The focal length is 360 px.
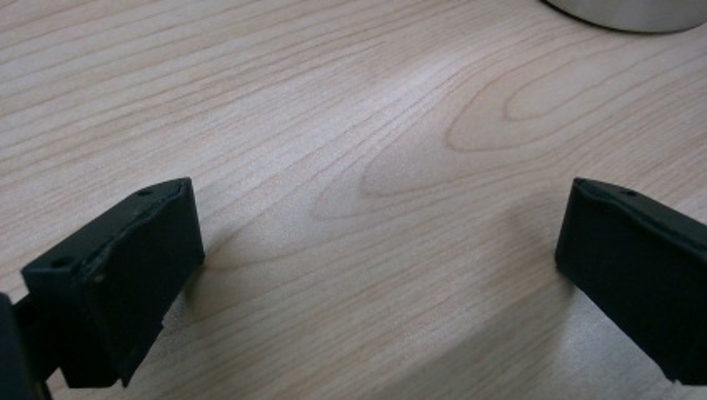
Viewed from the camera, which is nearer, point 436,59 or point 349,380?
point 349,380

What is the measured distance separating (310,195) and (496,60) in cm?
7.8

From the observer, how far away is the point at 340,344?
3.50 inches

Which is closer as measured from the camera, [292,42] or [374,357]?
[374,357]

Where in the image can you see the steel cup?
[634, 14]

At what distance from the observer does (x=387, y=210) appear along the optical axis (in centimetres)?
10.2

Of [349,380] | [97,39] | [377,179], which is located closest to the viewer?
[349,380]

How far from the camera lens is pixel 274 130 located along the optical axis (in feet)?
0.369

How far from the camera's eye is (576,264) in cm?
8.0

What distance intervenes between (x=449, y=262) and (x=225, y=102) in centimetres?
8.5

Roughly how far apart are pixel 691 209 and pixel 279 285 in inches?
4.62

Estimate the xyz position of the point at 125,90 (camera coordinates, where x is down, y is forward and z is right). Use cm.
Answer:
(-3.6, 11.9, -7.5)

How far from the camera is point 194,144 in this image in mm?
111

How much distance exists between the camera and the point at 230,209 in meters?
0.103

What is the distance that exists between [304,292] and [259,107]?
61 mm

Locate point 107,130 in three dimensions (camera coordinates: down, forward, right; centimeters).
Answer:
(-2.2, 11.3, -7.7)

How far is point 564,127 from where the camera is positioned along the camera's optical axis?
0.112 m

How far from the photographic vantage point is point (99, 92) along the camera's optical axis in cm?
11.8
